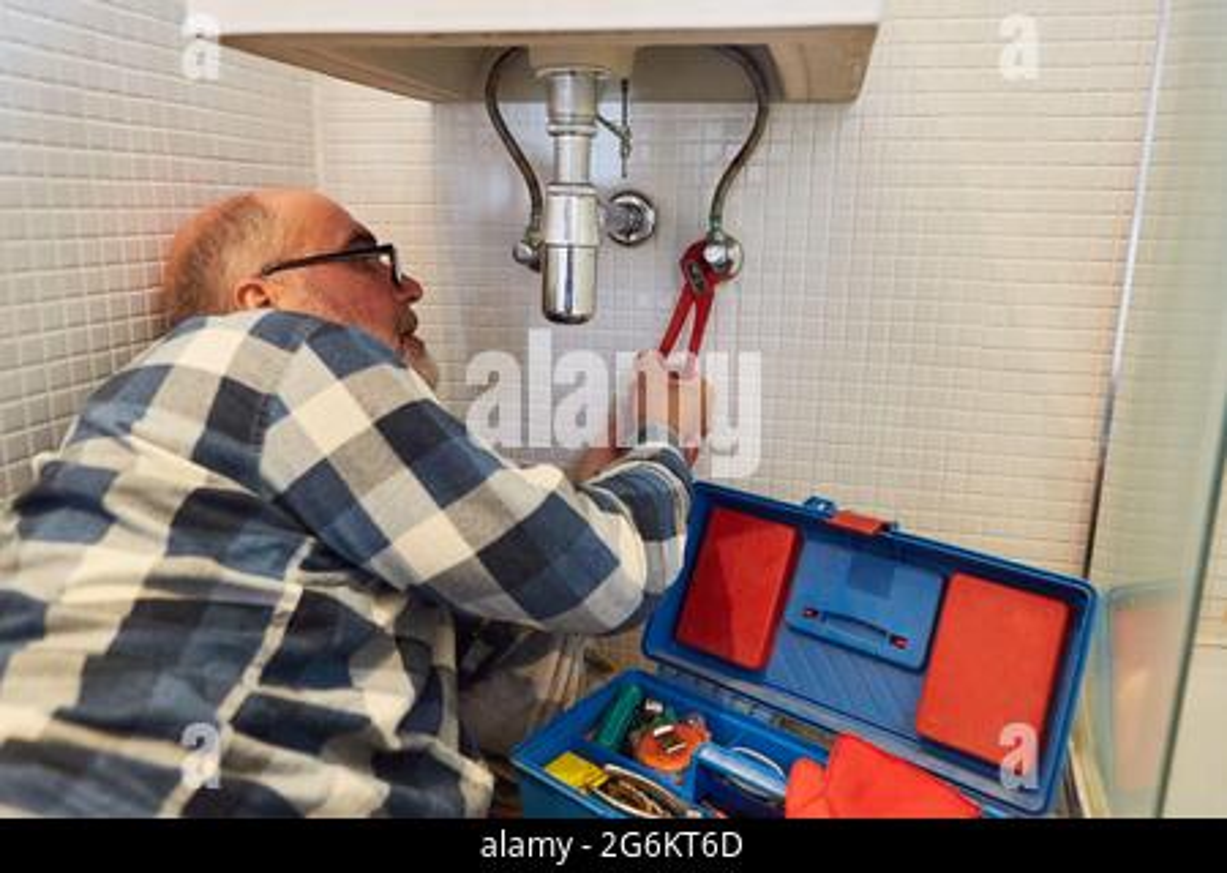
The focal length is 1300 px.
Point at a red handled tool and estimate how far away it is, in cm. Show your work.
Pixel: (693, 298)
Edge pixels: (666, 356), (704, 241)
Apparent span = √((704 − 666)² + (356 − 241)²) = 121 px
True span ≈ 12.8 cm
Depth = focal length × true span ÷ apparent span = 1300 × 12.8 ÷ 121 = 137.5 cm
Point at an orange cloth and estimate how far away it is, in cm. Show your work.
Pixel: (871, 787)
Edge pixels: (789, 778), (977, 808)
Apparent span = √((977 − 789)² + (808 − 778)²) = 190 px
True span ≈ 15.8 cm
Depth = focal length × true span ÷ apparent span = 1300 × 15.8 ÷ 190 = 108.1 cm
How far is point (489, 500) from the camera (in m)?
1.011
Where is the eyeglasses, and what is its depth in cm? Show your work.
Pixel: (344, 257)
Edge pixels: (260, 271), (396, 257)
Apparent span = √((396 − 260)² + (271 − 257)²) = 137 px
True span ≈ 12.9 cm
Depth = focal length × true span ÷ apparent span = 1300 × 12.9 ÷ 137 = 122.4 cm
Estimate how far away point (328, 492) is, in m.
0.990
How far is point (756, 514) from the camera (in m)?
1.294
